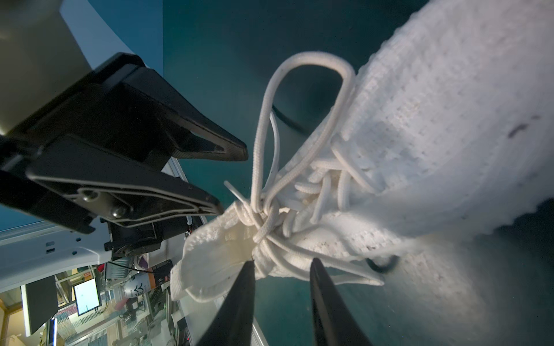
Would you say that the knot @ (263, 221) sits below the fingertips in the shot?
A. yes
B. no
B. no
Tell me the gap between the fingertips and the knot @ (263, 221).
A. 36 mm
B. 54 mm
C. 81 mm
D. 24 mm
D. 24 mm
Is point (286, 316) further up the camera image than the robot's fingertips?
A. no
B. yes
A. no
